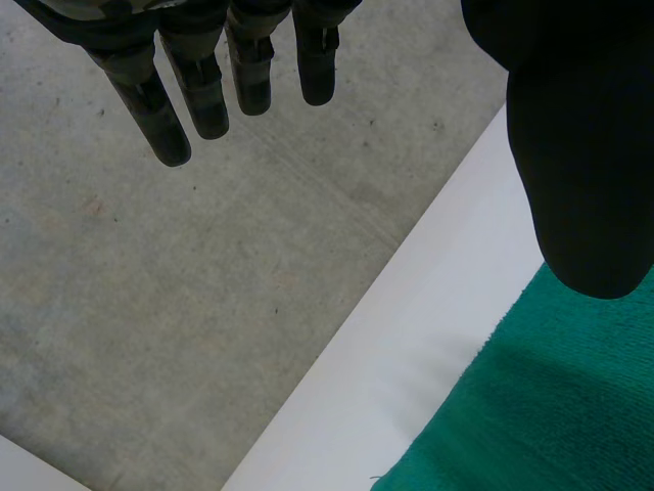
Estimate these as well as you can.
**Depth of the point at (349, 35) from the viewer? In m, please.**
~0.673 m

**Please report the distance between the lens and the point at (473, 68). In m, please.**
~0.722 m

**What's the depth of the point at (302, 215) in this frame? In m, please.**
~0.651 m

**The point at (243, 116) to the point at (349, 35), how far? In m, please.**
~0.230 m

